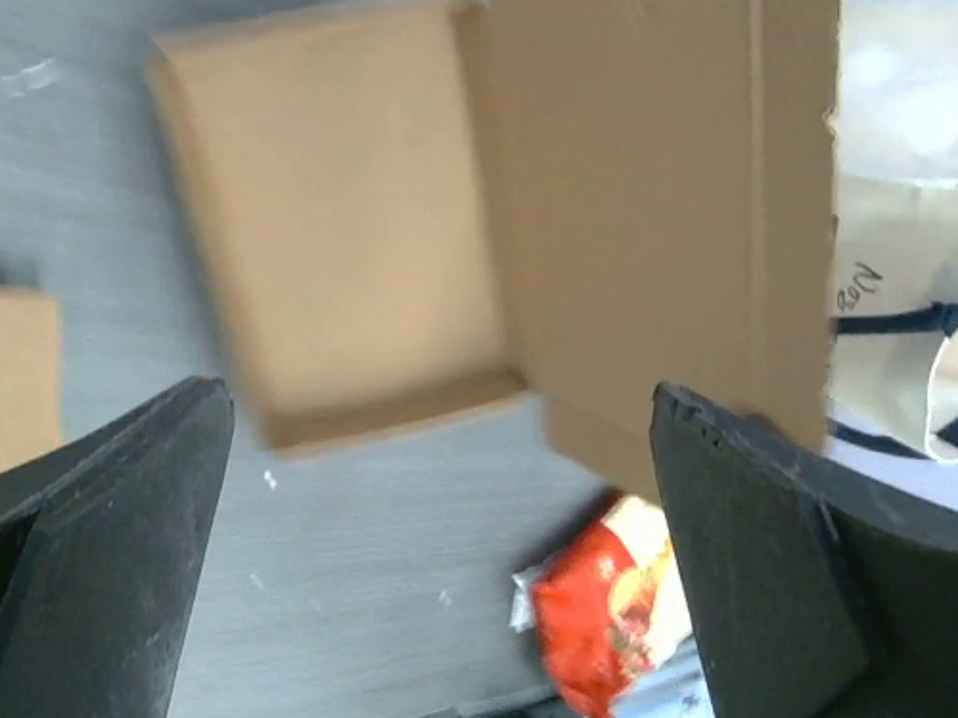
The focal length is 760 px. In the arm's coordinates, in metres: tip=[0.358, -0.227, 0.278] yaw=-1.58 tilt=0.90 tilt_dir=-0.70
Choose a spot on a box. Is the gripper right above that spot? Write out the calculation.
Box: at (558, 188)
Spot straight below the gripper: (88, 239)
Gap right in the image ≈ 0.149 m
Gap up in the image ≈ 0.025 m
Image right, in the arm's axes = (cos(yaw), sin(yaw)) = (cos(-1.58), sin(-1.58)) = (-0.009, -1.000)
Image up, in the arm's axes = (-sin(yaw), cos(yaw)) = (1.000, -0.009)
Move = gap right · image right + gap up · image up = 0.149 · (-0.009, -1.000) + 0.025 · (1.000, -0.009) = (0.024, -0.149) m
New position = tip + move = (0.358, -0.227) + (0.024, -0.149) = (0.382, -0.376) m
Distance to move = √(0.024² + (-0.149)²) = 0.151 m
Lined up (within 0.02 m)? 0.151 ≥ 0.02, so no
